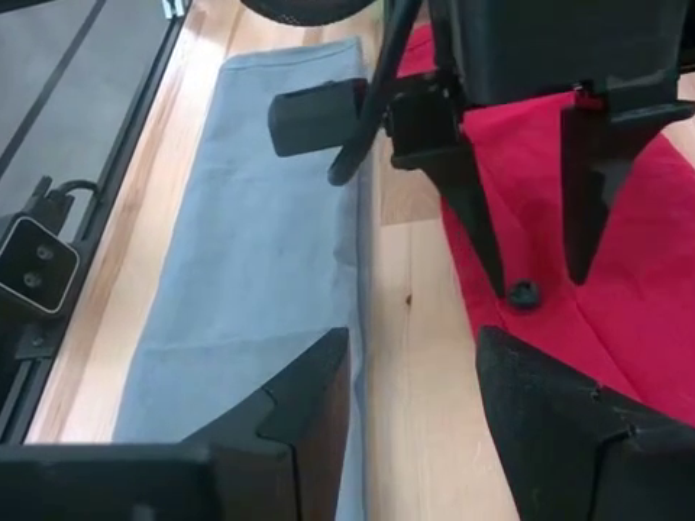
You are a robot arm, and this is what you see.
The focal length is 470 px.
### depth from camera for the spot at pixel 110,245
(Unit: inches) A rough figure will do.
12 in

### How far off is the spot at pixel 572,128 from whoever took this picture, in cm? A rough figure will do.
18 cm

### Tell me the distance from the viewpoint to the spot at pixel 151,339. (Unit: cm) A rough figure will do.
24 cm

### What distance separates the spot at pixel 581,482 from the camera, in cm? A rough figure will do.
6 cm

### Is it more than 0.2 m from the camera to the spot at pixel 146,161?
Yes

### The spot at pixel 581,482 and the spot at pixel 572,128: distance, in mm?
158 mm

